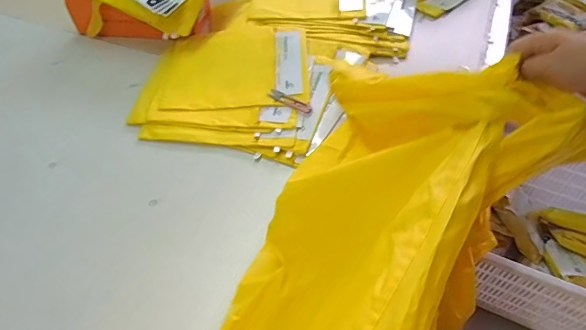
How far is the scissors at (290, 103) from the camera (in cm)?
78.9
